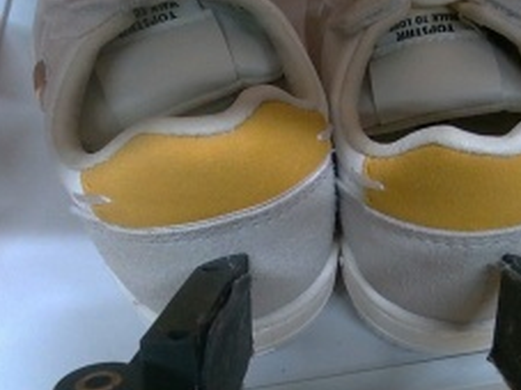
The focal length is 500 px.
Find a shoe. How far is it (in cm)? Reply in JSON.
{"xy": [177, 86], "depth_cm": 11.0}
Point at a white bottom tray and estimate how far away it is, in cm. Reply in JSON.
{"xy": [33, 317], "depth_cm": 14.4}
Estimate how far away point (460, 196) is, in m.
0.093
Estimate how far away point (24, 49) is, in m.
0.197
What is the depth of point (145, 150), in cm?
7.6
